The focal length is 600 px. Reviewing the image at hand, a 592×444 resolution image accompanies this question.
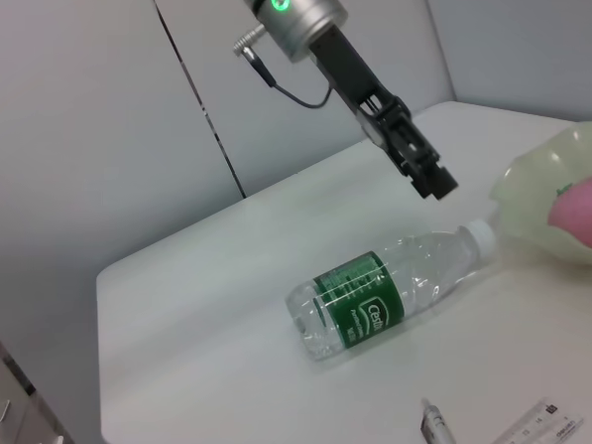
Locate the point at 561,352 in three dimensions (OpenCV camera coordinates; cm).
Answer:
(17.4, 8.5, 39.3)

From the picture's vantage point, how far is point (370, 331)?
1.536ft

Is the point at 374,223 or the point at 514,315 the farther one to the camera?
the point at 374,223

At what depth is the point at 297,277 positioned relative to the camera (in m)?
0.622

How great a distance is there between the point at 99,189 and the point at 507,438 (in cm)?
66.4

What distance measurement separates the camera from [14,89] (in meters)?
0.780

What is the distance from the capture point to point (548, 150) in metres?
0.540

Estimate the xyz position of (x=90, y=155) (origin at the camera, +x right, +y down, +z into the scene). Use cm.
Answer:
(-28.2, -9.1, 83.4)

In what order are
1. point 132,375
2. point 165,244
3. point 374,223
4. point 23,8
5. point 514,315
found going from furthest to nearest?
point 165,244 → point 23,8 → point 374,223 → point 132,375 → point 514,315

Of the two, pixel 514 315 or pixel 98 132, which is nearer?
pixel 514 315

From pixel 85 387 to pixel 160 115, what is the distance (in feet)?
1.396

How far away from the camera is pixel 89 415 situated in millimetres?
934

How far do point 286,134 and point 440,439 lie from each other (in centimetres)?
62.3

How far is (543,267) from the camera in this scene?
0.480 m

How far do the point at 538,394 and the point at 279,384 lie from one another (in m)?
0.196

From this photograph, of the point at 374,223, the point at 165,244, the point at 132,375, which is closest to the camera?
the point at 132,375

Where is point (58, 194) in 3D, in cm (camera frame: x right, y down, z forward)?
(-32.5, -3.8, 83.2)

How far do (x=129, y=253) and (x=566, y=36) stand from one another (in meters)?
0.638

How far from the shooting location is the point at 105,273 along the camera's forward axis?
84.5cm

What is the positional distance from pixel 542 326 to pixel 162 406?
31.0cm

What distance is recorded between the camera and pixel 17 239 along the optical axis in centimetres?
83.1

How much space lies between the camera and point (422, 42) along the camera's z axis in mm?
914
